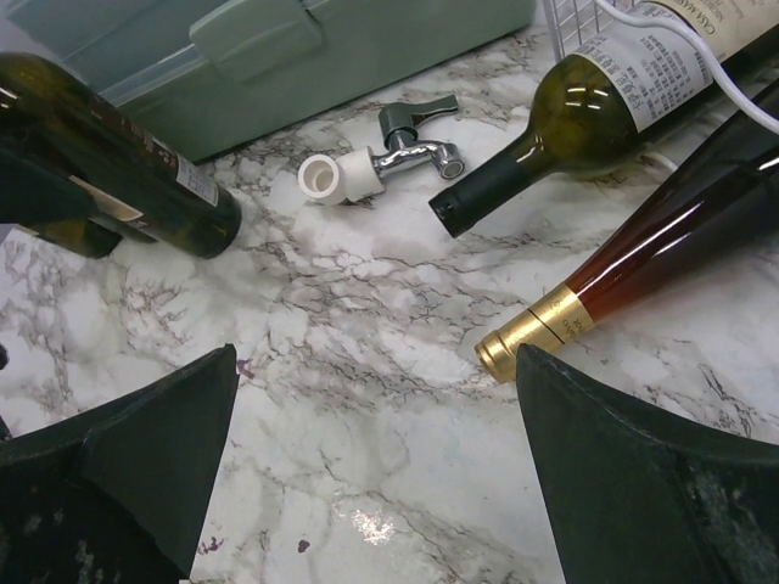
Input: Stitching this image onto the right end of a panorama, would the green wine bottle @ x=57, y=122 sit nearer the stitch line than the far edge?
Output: yes
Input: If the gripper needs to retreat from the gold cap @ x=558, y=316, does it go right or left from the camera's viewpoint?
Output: left
